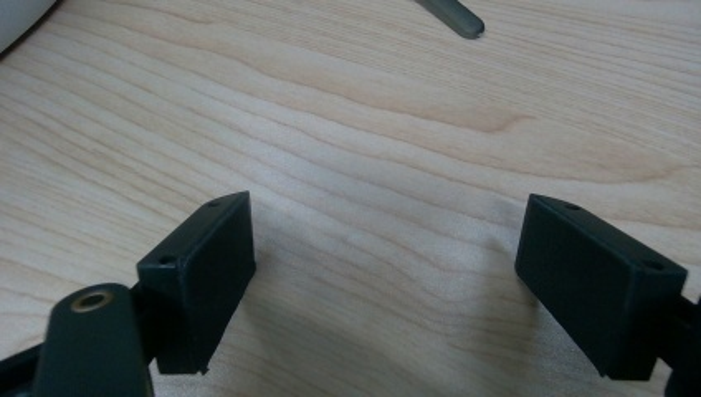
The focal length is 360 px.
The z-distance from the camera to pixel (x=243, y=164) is 12 cm.
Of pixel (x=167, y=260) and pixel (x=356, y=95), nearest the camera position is pixel (x=167, y=260).
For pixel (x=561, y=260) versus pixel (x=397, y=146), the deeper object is pixel (x=397, y=146).
